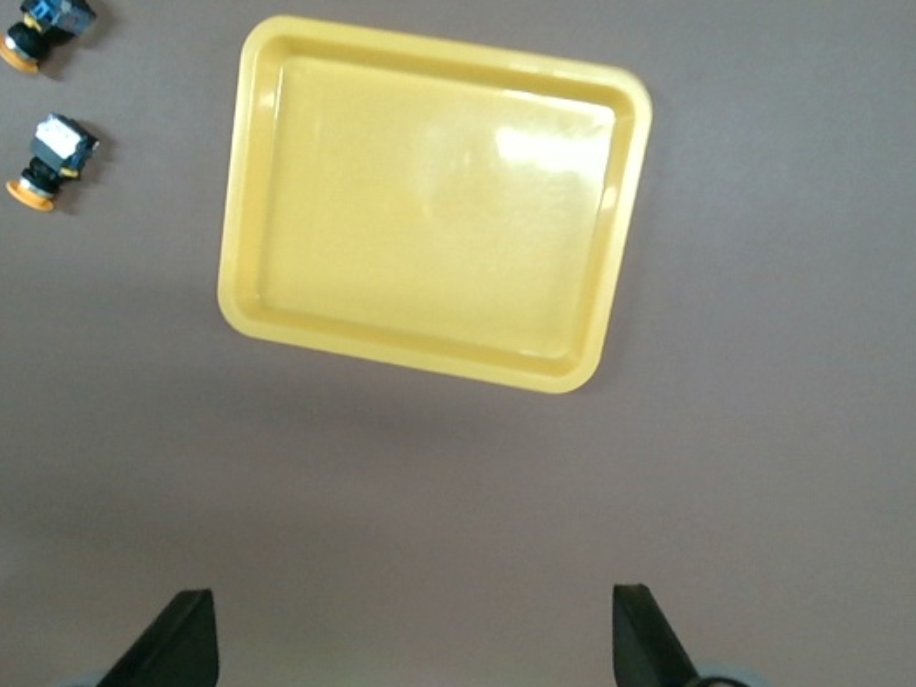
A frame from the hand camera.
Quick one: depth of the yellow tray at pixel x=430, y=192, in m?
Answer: 0.576 metres
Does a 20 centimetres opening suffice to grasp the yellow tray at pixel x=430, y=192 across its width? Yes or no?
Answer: no
